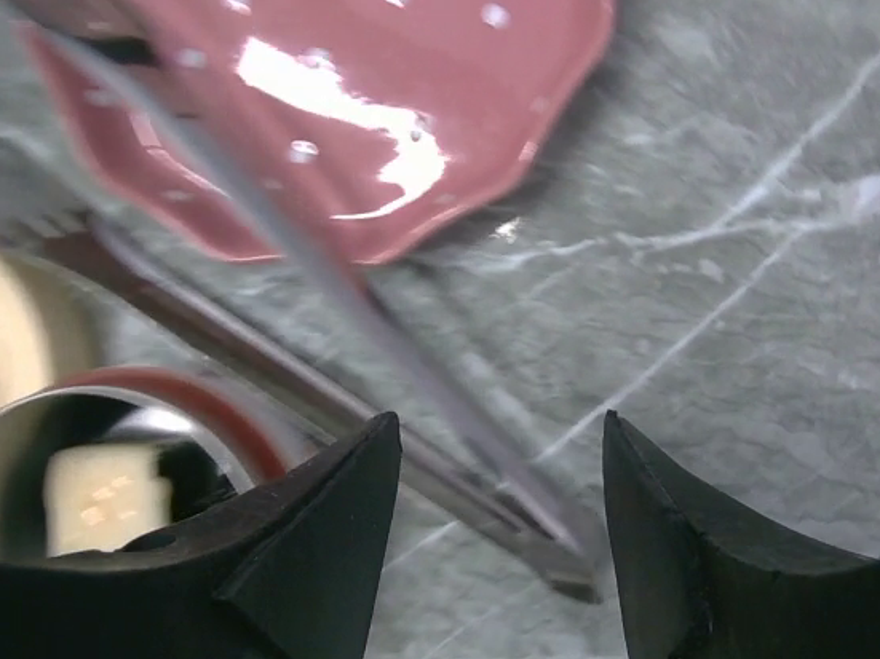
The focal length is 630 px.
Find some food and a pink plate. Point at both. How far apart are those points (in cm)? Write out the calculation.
Food: pixel (104, 490), depth ~ 20.3 cm
Pink plate: pixel (388, 99), depth ~ 20.8 cm
Gap in the image plane ~ 15.8 cm
Depth gap = 20.8 - 20.3 = 0.5 cm
Total distance = sqrt(gap in the image plane**2 + depth gap**2) = sqrt(15.8**2 + 0.5**2) = 15.8 cm
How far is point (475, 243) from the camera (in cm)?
21.7
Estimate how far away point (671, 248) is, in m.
0.211
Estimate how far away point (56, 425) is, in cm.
20.2
